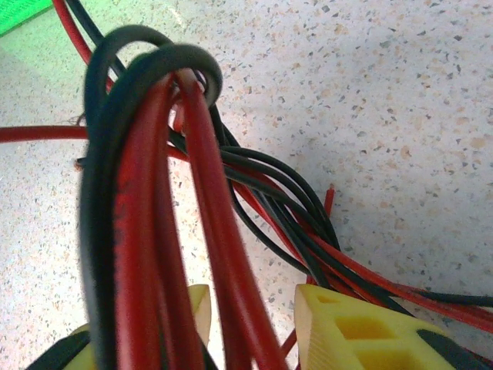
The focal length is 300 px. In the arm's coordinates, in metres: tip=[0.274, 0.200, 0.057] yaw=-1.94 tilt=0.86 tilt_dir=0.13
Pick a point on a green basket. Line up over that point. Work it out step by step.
Green basket: at (16, 11)
Where the gripper would land: (252, 300)
Gap right in the image ≈ -0.299 m
Gap up in the image ≈ 0.280 m
Image right, in the arm's axes = (cos(yaw), sin(yaw)) = (cos(-1.94), sin(-1.94)) = (-0.361, -0.933)
Image up, in the arm's axes = (-sin(yaw), cos(yaw)) = (0.933, -0.361)
Move = gap right × image right + gap up × image up = -0.299 × (-0.361, -0.933) + 0.280 × (0.933, -0.361) = (0.369, 0.178) m
Goal = tip + move = (0.274, 0.200) + (0.369, 0.178) = (0.643, 0.378) m
Length of the move = √(0.369² + 0.178²) = 0.410 m
Lined up already (within 0.02 m)? 0.410 ≥ 0.02, so no
